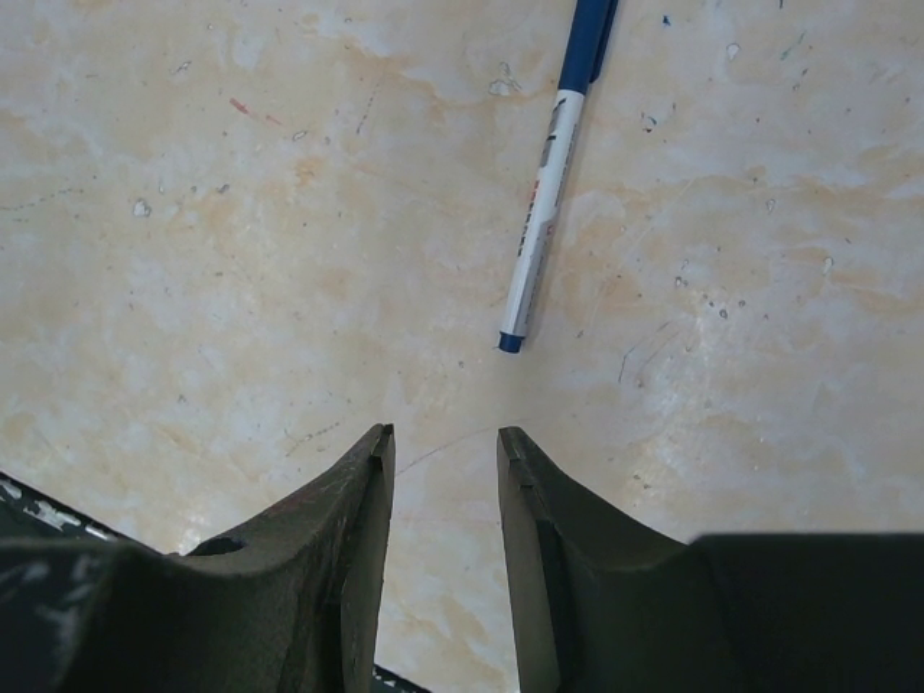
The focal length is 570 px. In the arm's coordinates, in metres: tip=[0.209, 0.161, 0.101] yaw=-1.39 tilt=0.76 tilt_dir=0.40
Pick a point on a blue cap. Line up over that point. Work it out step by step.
Blue cap: at (511, 342)
Going straight down, the gripper lands at: (495, 370)
Error right in the image ≈ 0.008 m
Error up in the image ≈ 0.014 m
Image right, in the arm's axes = (cos(yaw), sin(yaw)) = (cos(-1.39), sin(-1.39)) = (0.180, -0.984)
Image up, in the arm's axes = (-sin(yaw), cos(yaw)) = (0.984, 0.180)
Move = error right * image right + error up * image up = 0.008 * (0.180, -0.984) + 0.014 * (0.984, 0.180) = (0.015, -0.005) m
New position = tip + move = (0.209, 0.161) + (0.015, -0.005) = (0.224, 0.156) m
Length of the move = sqrt(0.015^2 + (-0.005)^2) = 0.016 m
Lined up before moving (within 0.02 m)? 0.016 < 0.02, so yes
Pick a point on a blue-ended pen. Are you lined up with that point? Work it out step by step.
Blue-ended pen: at (592, 25)
Going straight down, the gripper lands at: (495, 370)
Error right in the image ≈ 0.035 m
Error up in the image ≈ 0.129 m
Image right, in the arm's axes = (cos(yaw), sin(yaw)) = (cos(-1.39), sin(-1.39)) = (0.180, -0.984)
Image up, in the arm's axes = (-sin(yaw), cos(yaw)) = (0.984, 0.180)
Move = error right * image right + error up * image up = 0.035 * (0.180, -0.984) + 0.129 * (0.984, 0.180) = (0.133, -0.011) m
New position = tip + move = (0.209, 0.161) + (0.133, -0.011) = (0.342, 0.150) m
Length of the move = sqrt(0.133^2 + (-0.011)^2) = 0.133 m
Lined up (within 0.02 m)? 0.133 >= 0.02, so no
